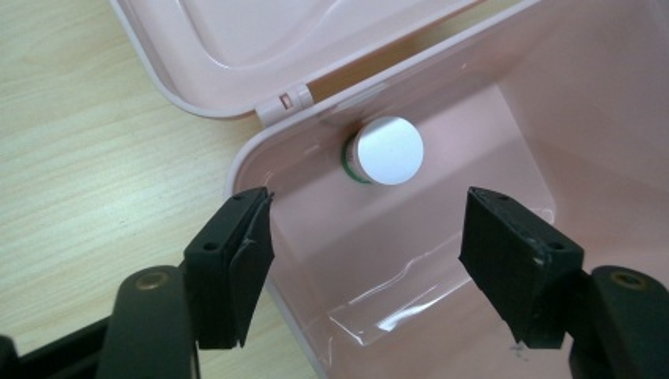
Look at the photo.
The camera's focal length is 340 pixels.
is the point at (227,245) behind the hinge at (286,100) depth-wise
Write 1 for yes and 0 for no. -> 0
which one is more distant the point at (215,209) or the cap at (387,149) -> point at (215,209)
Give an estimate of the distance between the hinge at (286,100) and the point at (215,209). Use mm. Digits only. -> 144
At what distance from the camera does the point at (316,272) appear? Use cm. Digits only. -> 24.4
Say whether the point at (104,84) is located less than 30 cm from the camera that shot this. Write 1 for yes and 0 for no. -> 1
